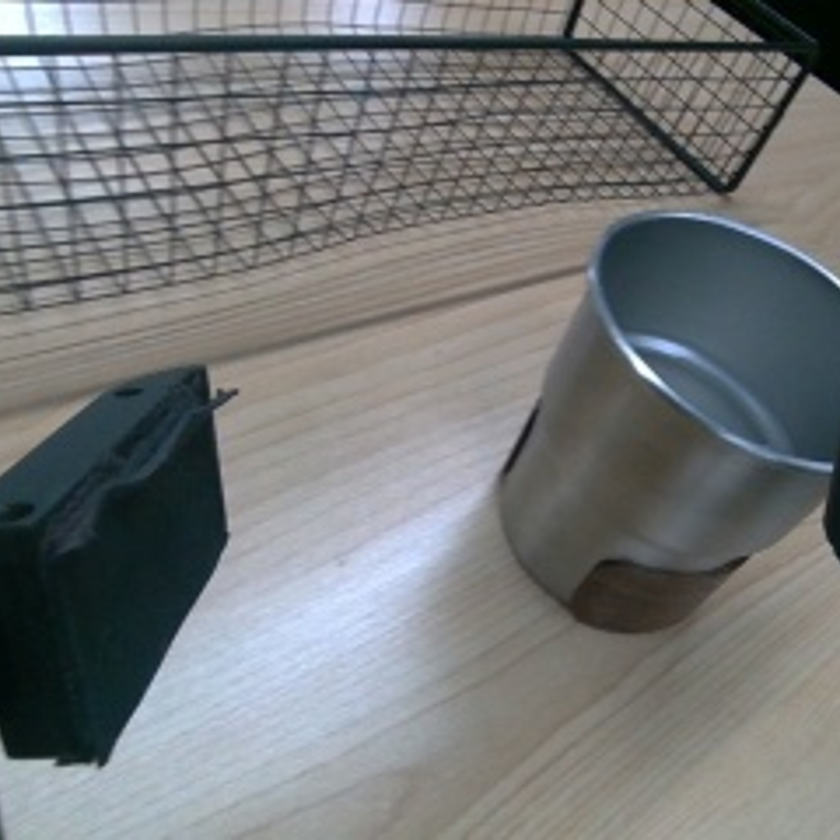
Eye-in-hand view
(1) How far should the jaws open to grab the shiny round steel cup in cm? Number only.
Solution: 6.1
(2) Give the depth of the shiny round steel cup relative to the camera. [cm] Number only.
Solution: 14.0
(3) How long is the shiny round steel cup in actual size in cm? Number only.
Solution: 10.7
